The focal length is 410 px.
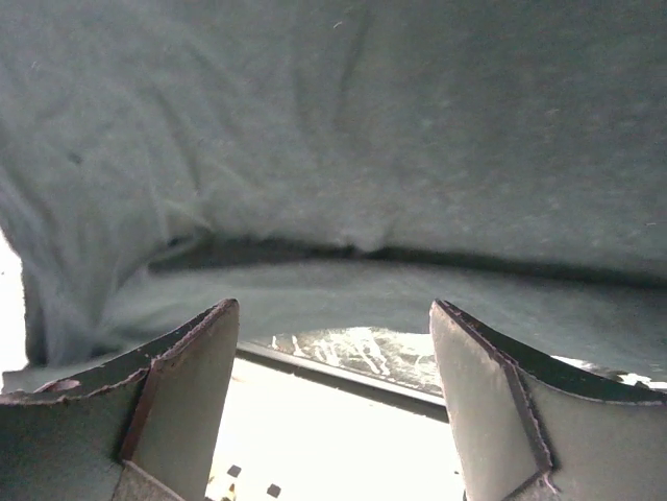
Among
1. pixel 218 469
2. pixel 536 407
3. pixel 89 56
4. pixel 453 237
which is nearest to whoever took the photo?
pixel 536 407

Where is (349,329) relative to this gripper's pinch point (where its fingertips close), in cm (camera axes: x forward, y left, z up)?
(15.5, -1.1, -3.6)

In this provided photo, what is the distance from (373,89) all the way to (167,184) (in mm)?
174

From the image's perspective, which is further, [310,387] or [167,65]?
[310,387]

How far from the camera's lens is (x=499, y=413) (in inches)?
3.44

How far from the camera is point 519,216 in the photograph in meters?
0.180

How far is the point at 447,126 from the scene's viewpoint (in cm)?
16.7

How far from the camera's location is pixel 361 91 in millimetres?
173

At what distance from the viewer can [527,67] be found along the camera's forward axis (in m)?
0.140

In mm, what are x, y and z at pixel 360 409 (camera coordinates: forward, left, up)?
(392, -22, -149)

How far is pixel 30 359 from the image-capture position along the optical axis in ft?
1.610

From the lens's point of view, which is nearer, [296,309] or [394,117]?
[394,117]

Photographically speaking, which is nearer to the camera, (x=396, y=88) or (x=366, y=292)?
(x=396, y=88)

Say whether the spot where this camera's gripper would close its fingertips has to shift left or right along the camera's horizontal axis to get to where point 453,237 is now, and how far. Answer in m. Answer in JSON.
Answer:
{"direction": "right", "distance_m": 0.060}

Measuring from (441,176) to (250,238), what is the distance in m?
0.146

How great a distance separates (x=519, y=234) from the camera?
186 mm

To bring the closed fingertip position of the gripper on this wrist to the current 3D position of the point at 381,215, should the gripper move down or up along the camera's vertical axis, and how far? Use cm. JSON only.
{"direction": "up", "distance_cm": 4.0}

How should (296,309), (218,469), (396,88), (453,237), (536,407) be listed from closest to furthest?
(536,407) → (396,88) → (453,237) → (296,309) → (218,469)

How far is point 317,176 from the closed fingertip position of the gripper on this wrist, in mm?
91

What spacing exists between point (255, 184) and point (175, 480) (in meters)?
0.176

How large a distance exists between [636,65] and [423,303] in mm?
153

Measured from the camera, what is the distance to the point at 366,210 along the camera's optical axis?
8.56 inches

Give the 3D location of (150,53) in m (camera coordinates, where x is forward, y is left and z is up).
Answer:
(0.208, 0.097, 0.104)

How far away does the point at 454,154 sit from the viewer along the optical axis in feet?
0.570

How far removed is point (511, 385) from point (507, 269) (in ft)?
0.439

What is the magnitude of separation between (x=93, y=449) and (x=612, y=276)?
200 mm

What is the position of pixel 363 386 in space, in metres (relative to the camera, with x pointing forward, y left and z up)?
(0.361, -0.023, -0.117)
